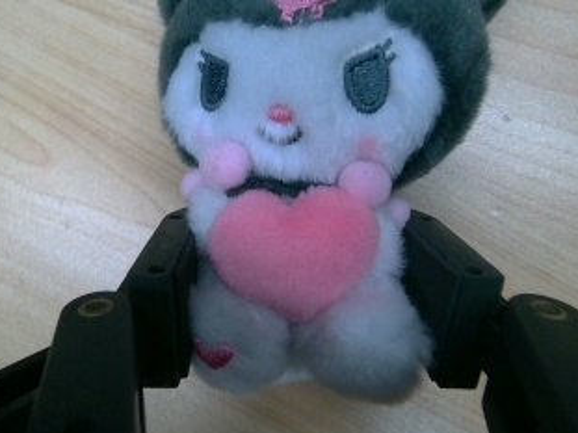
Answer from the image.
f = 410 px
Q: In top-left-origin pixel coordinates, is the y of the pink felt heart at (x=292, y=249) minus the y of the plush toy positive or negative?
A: positive
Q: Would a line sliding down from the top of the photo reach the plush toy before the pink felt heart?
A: yes
